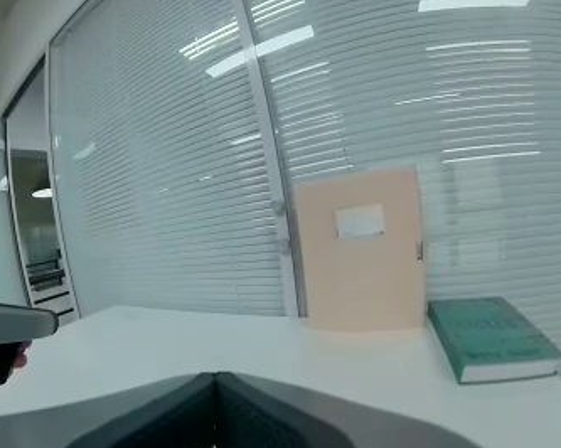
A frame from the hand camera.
From the camera, how far is the spot at (179, 132), in mm? A rough figure will do.
718
is the spot at (36, 117) behind the spot at (140, 251) depth-wise
Answer yes or no.
yes
Please give distance of the spot at (36, 117) from the spot at (140, 46). [mm] A rough figure will do.
1529
Need depth of the spot at (140, 46) from the camera. [mm] A rough figure will do.
742
camera to the spot at (245, 307) distance pls
[mm] A rough figure will do.
687
How far back from the lens is the spot at (144, 78), in mm? A rough figure will do.
745
Give the depth of the spot at (135, 197) relative to the camera. [mm] A rough figure will do.
784
